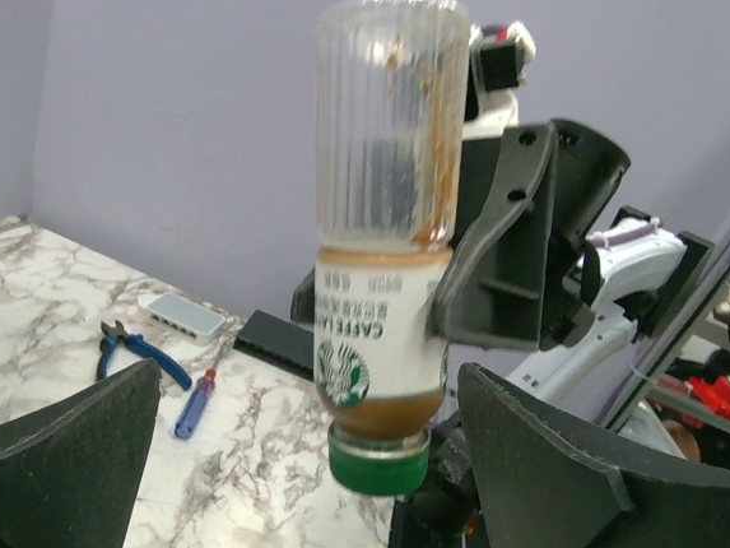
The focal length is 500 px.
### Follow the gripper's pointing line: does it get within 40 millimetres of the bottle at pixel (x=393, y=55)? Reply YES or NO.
NO

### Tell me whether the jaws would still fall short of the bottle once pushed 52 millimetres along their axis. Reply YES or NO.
YES

